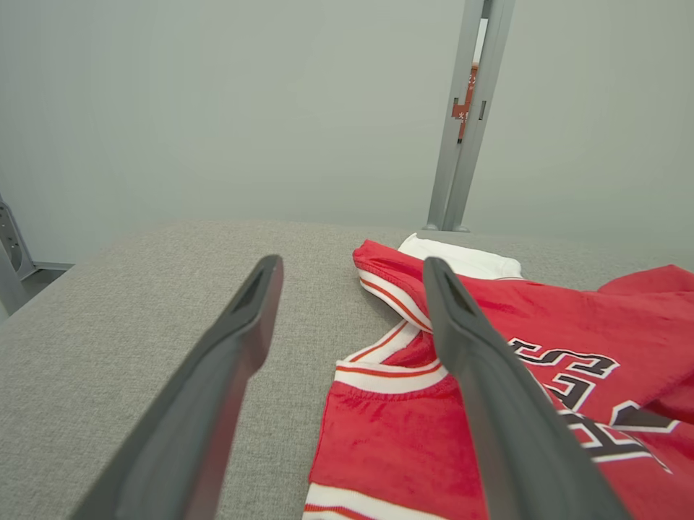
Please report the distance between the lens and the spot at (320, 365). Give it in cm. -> 24.9 centimeters
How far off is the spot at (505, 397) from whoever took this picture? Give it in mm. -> 66 millimeters
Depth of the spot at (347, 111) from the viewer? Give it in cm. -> 65.4 centimeters
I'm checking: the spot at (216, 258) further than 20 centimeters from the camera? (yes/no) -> Yes
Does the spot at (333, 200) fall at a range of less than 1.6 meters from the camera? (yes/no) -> Yes
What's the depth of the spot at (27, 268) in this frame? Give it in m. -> 0.826 meters
